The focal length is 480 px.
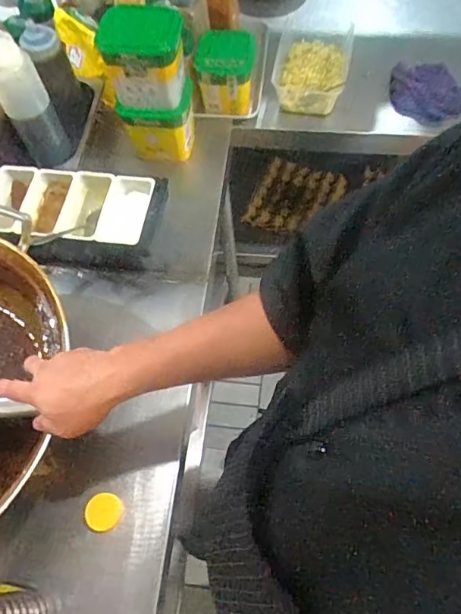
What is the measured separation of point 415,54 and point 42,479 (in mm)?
1103

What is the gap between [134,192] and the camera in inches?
34.07

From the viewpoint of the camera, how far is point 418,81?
3.441 feet

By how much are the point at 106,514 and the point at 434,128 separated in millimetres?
1069

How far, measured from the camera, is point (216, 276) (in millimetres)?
949

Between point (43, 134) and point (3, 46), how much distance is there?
149 mm

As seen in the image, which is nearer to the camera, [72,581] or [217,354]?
[217,354]

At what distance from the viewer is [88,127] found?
3.403 ft

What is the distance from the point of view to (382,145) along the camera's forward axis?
106.0cm

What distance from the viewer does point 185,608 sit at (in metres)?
1.264

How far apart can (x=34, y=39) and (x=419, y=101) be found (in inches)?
31.37

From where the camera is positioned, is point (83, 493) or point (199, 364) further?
point (83, 493)

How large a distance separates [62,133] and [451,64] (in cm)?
85.3

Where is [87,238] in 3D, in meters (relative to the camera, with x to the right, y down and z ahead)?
(-0.239, -0.114, 0.812)

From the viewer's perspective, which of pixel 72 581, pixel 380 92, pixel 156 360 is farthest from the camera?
pixel 380 92

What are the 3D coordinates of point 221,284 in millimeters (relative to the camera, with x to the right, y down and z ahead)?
(-17, -44, 954)

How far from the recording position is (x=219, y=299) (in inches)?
38.51

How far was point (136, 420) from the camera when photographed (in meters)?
0.718

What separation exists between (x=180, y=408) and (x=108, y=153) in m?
0.653

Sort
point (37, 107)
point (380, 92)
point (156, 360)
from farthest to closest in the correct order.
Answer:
point (380, 92), point (37, 107), point (156, 360)

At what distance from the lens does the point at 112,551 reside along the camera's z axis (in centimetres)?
67.9

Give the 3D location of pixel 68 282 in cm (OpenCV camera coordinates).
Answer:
(-28.7, -4.3, 85.9)

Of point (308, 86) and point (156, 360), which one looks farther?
point (308, 86)
